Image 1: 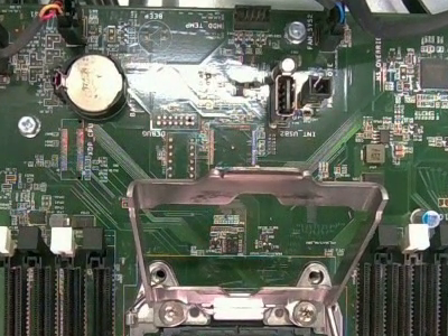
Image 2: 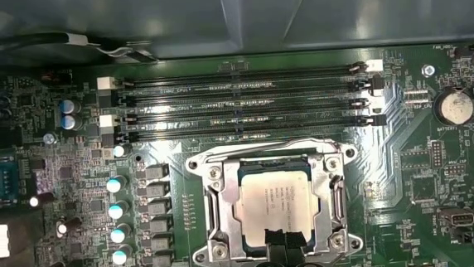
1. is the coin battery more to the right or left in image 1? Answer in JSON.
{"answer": "left"}
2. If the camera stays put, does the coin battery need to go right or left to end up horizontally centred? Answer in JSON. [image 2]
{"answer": "left"}
